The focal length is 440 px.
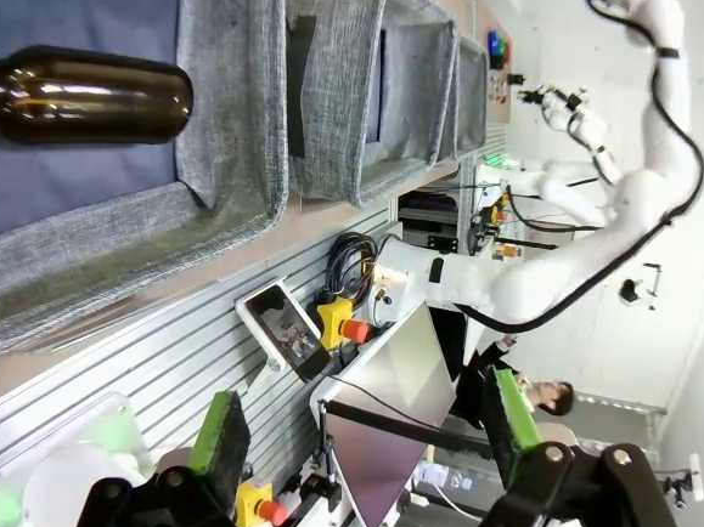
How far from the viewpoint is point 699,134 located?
240.1 centimetres

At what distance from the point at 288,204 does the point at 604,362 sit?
3735 mm

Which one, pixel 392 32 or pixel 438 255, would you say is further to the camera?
pixel 438 255

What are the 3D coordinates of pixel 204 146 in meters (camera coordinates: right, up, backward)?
(-0.114, 0.092, -0.322)

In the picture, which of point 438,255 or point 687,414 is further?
point 687,414

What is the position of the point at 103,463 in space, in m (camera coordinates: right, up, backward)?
(-0.265, -0.213, -0.385)

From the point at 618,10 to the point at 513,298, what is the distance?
697 mm

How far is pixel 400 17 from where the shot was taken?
1.479 feet

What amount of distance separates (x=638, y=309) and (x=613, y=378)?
0.692 metres

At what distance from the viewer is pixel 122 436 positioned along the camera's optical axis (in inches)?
17.31

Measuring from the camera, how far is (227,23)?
0.298m

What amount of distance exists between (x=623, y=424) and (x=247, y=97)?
12.924 ft

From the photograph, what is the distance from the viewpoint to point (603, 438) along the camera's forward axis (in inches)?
114.69

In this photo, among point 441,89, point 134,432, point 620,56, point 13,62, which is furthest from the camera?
point 620,56

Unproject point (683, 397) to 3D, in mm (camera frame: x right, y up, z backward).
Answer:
(2794, -1098, -2825)

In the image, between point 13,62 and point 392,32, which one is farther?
point 392,32

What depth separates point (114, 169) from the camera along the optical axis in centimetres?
26.4

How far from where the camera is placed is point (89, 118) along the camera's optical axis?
0.663 feet

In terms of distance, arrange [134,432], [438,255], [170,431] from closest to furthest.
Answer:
[134,432]
[170,431]
[438,255]

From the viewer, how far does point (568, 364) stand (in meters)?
3.478

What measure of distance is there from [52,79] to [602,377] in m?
4.099

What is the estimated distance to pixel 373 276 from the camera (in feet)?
3.157

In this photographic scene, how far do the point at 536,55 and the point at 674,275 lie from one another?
78.14 inches
